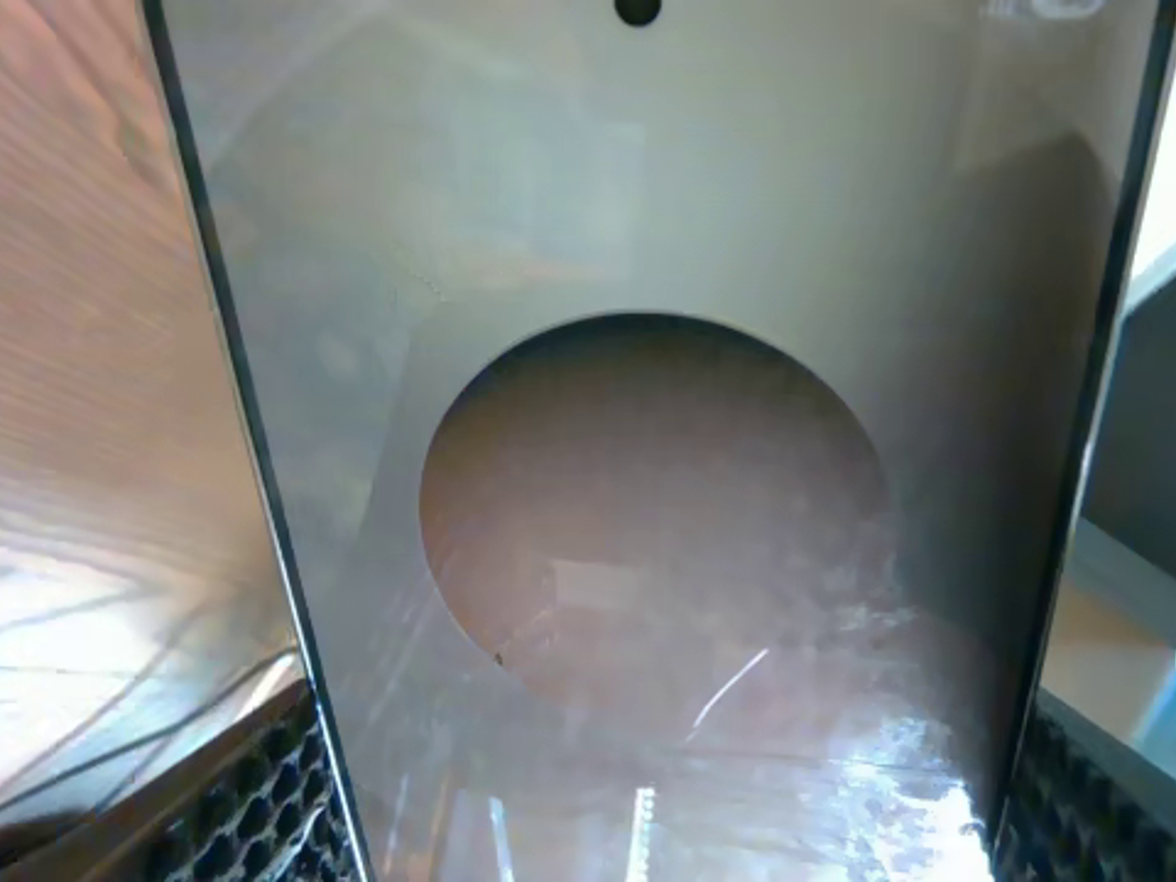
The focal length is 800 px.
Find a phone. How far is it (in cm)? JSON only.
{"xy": [670, 258], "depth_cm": 7.0}
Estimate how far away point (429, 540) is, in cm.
8.2
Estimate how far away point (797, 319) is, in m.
0.072
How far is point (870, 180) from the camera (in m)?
0.067
